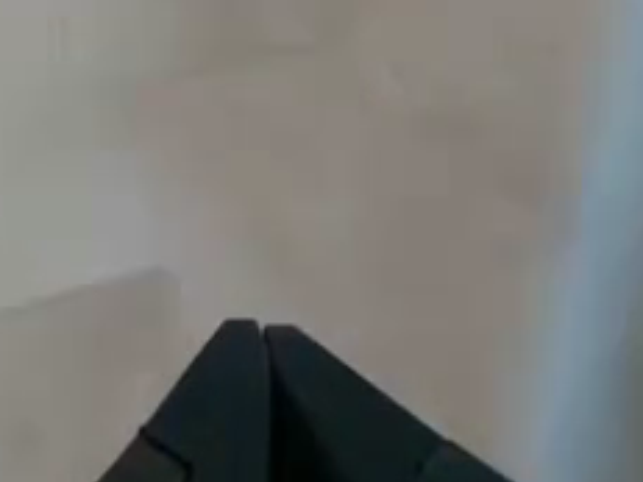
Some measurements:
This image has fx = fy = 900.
Operator: please estimate depth for point 196,101
Robot: 20.3 centimeters
Operator: Find the distance between point 135,1 and the camera.
Robot: 21.4 centimeters
Operator: Could you estimate how far point 112,254 is from the camera?
Robot: 18.9 centimeters
Operator: Judging from the image, how far is point 580,266 from point 229,107?
Robot: 8.1 centimeters
Operator: Camera-to-point 290,157 range?
Robot: 19.8 centimeters
Operator: What distance is point 530,402 from the camera at?
Robot: 17.9 centimeters
Operator: distance from camera to point 580,266?
Robot: 18.9 centimeters
